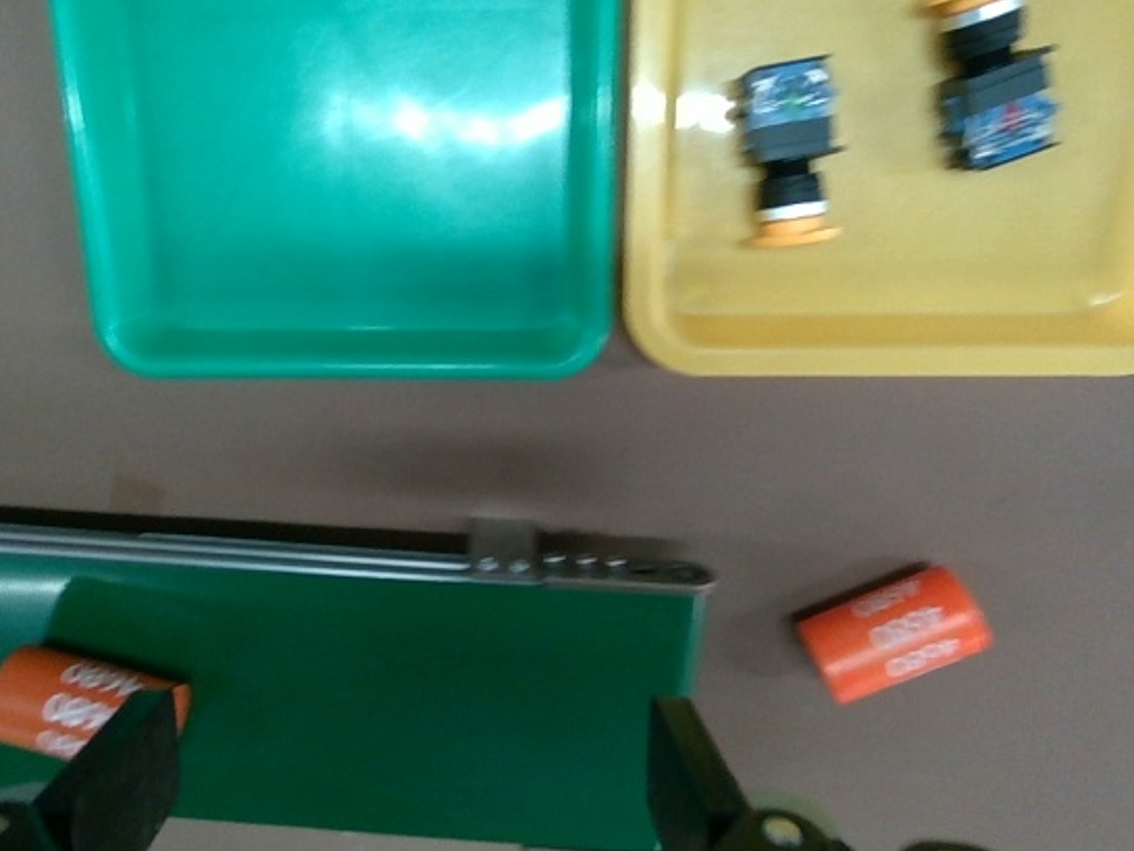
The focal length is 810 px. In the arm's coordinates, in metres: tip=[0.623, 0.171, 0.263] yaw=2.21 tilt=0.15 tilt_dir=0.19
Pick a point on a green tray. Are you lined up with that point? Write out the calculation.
Green tray: at (388, 691)
Where the gripper would land: (481, 409)
Gap right in the image: about -0.043 m
Gap up in the image: about -0.127 m
Image right, in the arm's axes = (cos(yaw), sin(yaw)) = (cos(2.21), sin(2.21)) = (-0.597, 0.803)
Image up, in the arm's axes = (-sin(yaw), cos(yaw)) = (-0.803, -0.597)
Move = gap right * image right + gap up * image up = -0.043 * (-0.597, 0.803) + (-0.127) * (-0.803, -0.597) = (0.128, 0.041) m
New position = tip + move = (0.623, 0.171) + (0.128, 0.041) = (0.751, 0.212) m
Length of the move = sqrt(0.128^2 + 0.041^2) = 0.134 m
Lined up (within 0.02 m)? 0.134 >= 0.02, so no
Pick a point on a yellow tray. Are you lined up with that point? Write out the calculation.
Yellow tray: at (960, 273)
Where the gripper would land: (481, 409)
Gap right in the image: about 0.235 m
Gap up in the image: about 0.070 m
Image right, in the arm's axes = (cos(yaw), sin(yaw)) = (cos(2.21), sin(2.21)) = (-0.597, 0.803)
Image up, in the arm's axes = (-sin(yaw), cos(yaw)) = (-0.803, -0.597)
Move = gap right * image right + gap up * image up = 0.235 * (-0.597, 0.803) + 0.070 * (-0.803, -0.597) = (-0.197, 0.147) m
New position = tip + move = (0.623, 0.171) + (-0.197, 0.147) = (0.426, 0.318) m
Length of the move = sqrt((-0.197)^2 + 0.147^2) = 0.246 m
Lined up (within 0.02 m)? 0.246 >= 0.02, so no
